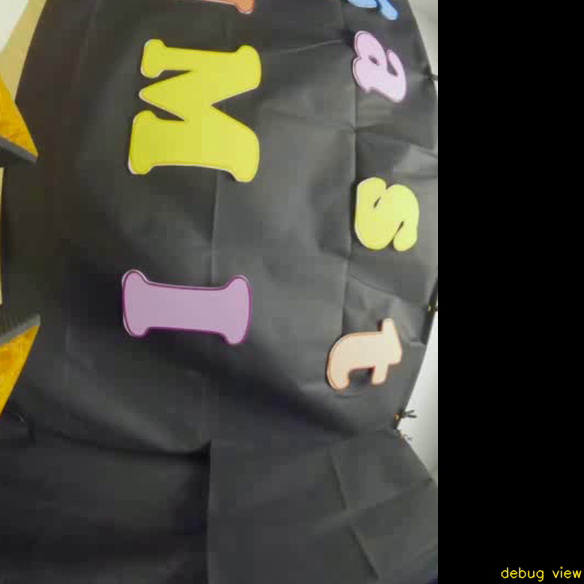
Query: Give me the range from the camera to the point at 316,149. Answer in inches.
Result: 29.7
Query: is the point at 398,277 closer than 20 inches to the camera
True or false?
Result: False.
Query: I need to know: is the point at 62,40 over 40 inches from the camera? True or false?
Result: False.
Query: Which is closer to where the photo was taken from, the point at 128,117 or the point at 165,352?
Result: point at 128,117
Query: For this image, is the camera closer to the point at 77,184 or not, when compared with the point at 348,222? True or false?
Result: True.
